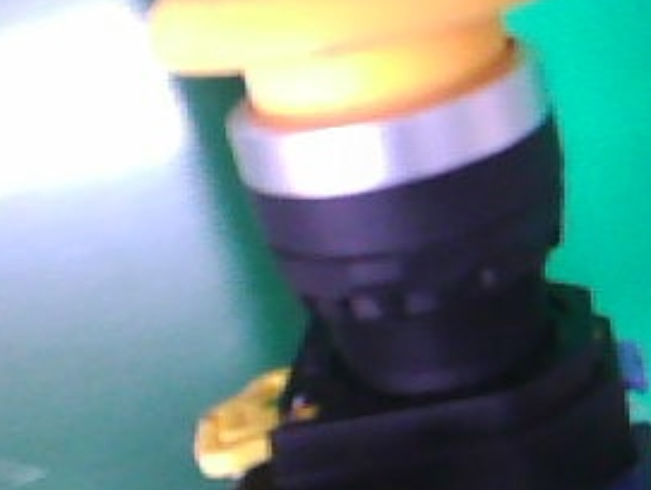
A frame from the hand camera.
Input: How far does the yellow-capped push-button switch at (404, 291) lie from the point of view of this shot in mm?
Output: Around 98 millimeters.
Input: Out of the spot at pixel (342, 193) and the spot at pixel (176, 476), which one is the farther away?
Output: The spot at pixel (176, 476).
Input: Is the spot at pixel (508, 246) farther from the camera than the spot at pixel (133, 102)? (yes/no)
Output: No.
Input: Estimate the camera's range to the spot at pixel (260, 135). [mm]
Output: Around 99 millimeters.
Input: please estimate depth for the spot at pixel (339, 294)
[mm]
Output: Around 100 millimeters.
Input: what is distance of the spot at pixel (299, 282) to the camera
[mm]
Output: Around 103 millimeters.
